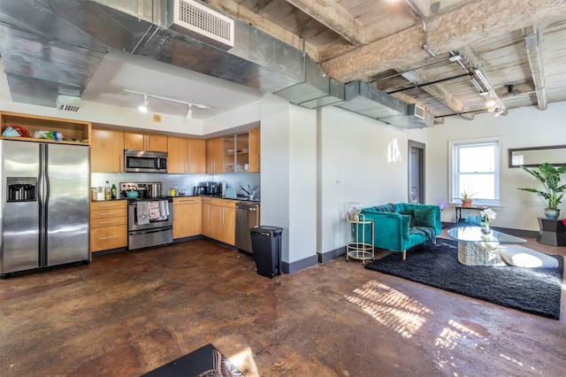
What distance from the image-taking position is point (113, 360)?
206 cm

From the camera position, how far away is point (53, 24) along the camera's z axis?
6.19 ft

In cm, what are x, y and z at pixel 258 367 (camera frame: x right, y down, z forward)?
(-18, 130, 198)

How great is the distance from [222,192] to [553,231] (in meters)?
7.01

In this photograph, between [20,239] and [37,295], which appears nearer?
[37,295]

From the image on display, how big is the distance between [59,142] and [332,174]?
13.8 ft

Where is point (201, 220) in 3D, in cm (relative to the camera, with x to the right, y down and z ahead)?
(-183, 72, 611)

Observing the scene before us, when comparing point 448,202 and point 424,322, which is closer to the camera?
point 424,322

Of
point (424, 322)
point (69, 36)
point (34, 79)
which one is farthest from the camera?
point (34, 79)

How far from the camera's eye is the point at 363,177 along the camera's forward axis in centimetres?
527

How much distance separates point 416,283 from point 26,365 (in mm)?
3969

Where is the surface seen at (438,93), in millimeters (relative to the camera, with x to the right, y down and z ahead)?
(2883, -1766, 5066)

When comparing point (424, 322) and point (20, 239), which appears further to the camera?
point (20, 239)

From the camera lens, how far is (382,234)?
4441 millimetres

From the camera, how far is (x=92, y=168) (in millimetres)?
4953

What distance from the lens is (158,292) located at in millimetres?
3297

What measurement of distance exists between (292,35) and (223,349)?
334cm

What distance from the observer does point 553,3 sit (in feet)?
6.76

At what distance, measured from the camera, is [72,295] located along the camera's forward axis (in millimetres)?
3223

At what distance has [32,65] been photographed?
2703 millimetres

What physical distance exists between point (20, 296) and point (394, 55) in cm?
505

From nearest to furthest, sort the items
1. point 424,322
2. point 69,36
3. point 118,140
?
point 69,36, point 424,322, point 118,140

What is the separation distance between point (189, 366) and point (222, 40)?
2.47 m
